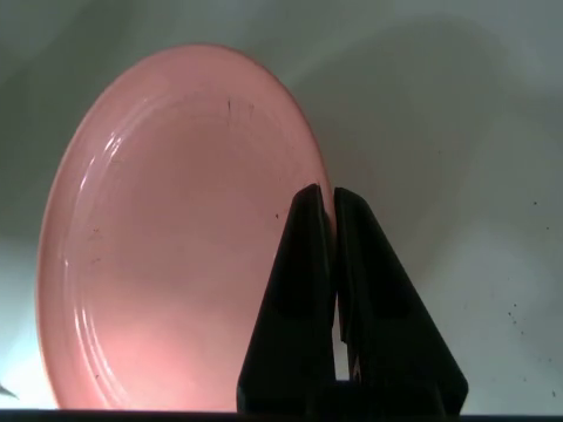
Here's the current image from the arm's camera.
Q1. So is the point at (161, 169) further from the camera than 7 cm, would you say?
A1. yes

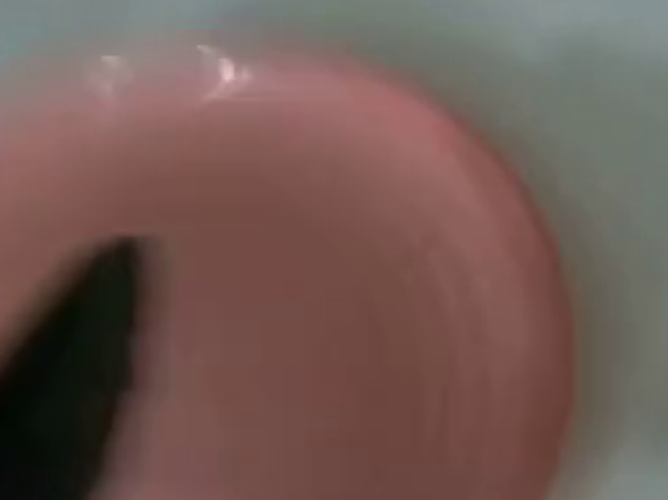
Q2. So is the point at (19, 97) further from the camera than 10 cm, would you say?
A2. yes

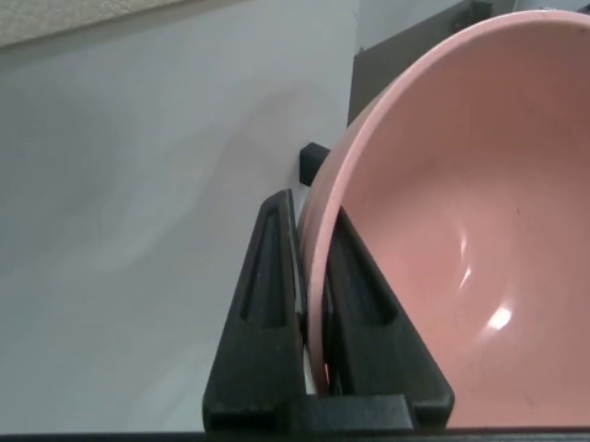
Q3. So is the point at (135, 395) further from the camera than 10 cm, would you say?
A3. yes

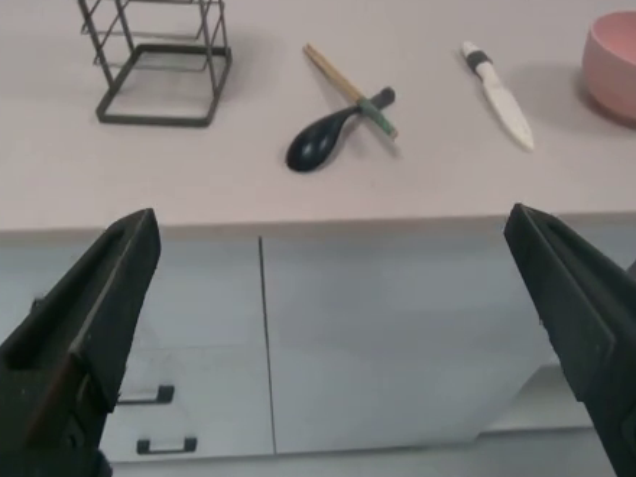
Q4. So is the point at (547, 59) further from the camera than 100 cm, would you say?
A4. no

